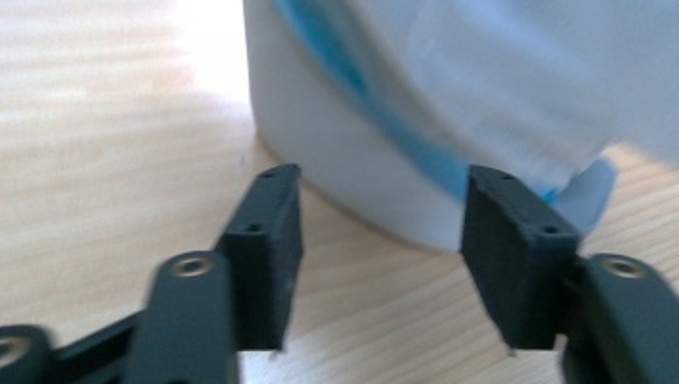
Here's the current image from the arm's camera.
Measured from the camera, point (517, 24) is 103 mm away.
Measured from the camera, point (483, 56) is 109 mm away.
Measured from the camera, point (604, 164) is 234 mm away.
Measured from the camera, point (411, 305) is 198 mm away.
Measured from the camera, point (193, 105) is 275 mm away.
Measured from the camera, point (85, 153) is 238 mm away.
